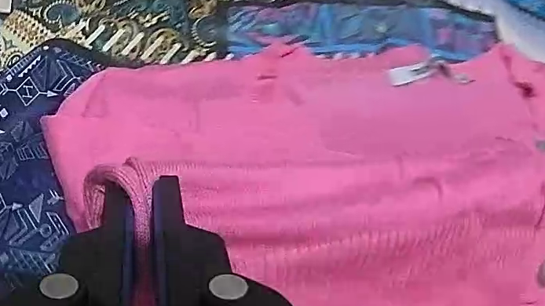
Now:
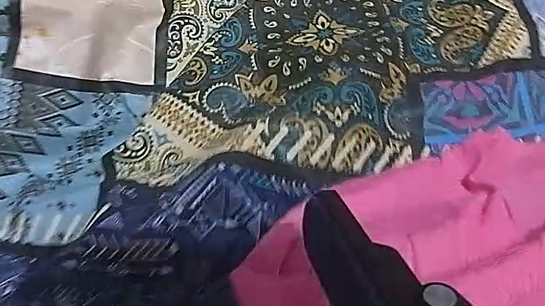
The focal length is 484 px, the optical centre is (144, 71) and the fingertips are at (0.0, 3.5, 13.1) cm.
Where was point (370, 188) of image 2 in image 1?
[168, 71]
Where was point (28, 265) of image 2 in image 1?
out of view
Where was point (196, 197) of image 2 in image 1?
[24, 69]
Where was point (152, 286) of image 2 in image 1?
out of view
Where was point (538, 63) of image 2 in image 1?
out of view
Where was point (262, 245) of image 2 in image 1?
[69, 97]
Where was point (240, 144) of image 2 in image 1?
[64, 34]
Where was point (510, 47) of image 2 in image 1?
out of view
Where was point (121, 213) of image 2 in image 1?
out of view
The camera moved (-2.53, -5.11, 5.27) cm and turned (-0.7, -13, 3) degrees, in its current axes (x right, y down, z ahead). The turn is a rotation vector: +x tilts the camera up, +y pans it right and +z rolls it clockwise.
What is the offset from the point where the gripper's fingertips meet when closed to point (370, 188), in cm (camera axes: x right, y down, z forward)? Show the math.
Match in image 1: (168, 71)
Lens distortion: too large to triangulate
Depth ≈ 16.8 cm
Right of the camera ≈ 8.7 cm
Down from the camera ≈ 4.5 cm
From the fingertips = (right, down, depth) - fingertips = (8.7, 4.5, 16.8) - (0.0, 3.5, 13.1) = (8.7, 1.0, 3.7) cm
Between the fingers? no
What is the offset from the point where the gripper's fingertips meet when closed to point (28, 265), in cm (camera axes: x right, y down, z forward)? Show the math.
Match in image 1: out of view, so can't triangulate
Depth ≈ 19.4 cm
Right of the camera ≈ -5.0 cm
Down from the camera ≈ 8.4 cm
From the fingertips = (right, down, depth) - fingertips = (-5.0, 8.4, 19.4) - (0.0, 3.5, 13.1) = (-5.0, 4.9, 6.3) cm
Between the fingers? no
